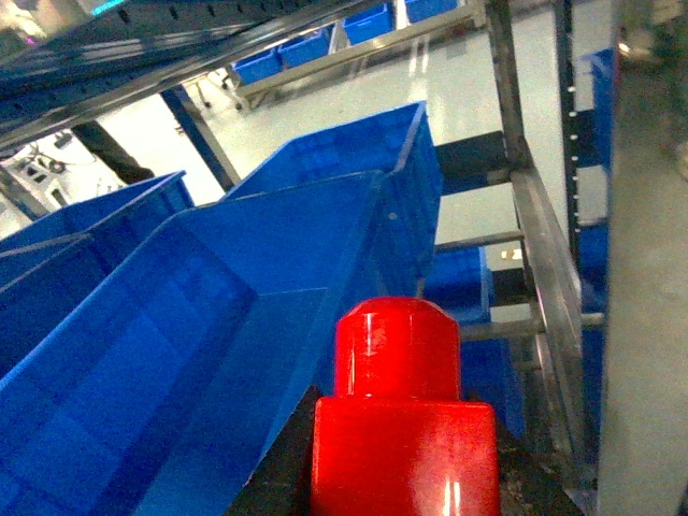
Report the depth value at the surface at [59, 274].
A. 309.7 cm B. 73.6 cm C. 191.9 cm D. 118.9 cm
B
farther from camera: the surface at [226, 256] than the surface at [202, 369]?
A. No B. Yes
B
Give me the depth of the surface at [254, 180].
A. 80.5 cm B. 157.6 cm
A
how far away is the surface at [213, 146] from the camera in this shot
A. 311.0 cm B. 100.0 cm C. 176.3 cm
B
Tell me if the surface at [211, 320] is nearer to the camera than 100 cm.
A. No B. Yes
B
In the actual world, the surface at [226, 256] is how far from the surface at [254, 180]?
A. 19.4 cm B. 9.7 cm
A
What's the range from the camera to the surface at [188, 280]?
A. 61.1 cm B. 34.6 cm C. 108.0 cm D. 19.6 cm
A
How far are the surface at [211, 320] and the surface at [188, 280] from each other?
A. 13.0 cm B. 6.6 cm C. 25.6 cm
B
